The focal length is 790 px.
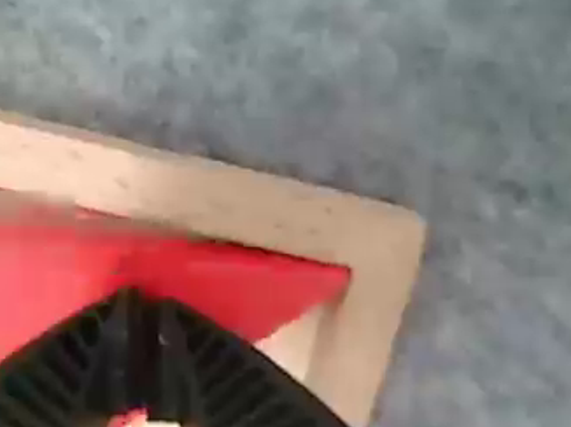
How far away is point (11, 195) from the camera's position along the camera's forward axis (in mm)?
122

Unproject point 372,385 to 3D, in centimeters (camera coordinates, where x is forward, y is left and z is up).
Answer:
(13.3, -1.4, -2.8)

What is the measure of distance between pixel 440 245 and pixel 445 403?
29 millimetres

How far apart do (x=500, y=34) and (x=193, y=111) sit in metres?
0.05

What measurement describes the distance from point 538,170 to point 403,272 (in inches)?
1.12

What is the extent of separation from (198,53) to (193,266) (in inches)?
1.34

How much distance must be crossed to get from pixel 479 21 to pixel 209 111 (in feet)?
0.15

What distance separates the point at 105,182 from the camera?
11.9cm

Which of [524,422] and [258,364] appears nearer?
[258,364]

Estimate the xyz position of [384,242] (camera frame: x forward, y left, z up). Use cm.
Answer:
(12.6, -1.5, -0.5)

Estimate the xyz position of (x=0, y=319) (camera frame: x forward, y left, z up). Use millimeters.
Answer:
(120, 44, -17)

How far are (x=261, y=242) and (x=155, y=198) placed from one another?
1.8 centimetres

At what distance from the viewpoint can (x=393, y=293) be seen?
0.13 metres

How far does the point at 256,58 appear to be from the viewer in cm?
12.5

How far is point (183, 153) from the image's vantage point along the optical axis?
0.13 m

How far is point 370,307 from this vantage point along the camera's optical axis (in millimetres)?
129

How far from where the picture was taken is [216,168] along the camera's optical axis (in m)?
0.12

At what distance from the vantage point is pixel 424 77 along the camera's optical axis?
0.422 feet

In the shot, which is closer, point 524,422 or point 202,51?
point 202,51

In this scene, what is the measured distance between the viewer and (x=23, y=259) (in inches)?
4.68
